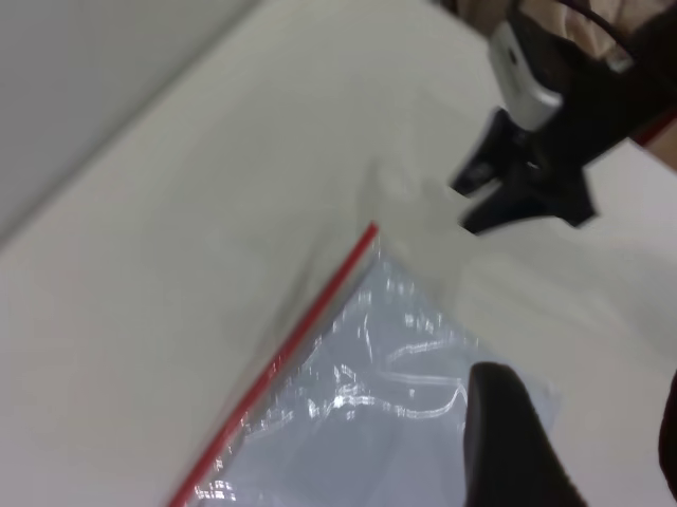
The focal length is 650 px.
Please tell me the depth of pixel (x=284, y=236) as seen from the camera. 55.7 centimetres
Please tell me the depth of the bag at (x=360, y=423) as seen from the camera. 50.5 centimetres
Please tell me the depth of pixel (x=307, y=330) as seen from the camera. 52.3 centimetres
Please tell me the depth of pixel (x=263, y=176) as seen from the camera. 57.9 centimetres
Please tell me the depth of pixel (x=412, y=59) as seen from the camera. 72.3 centimetres
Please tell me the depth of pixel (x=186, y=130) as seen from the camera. 57.4 centimetres
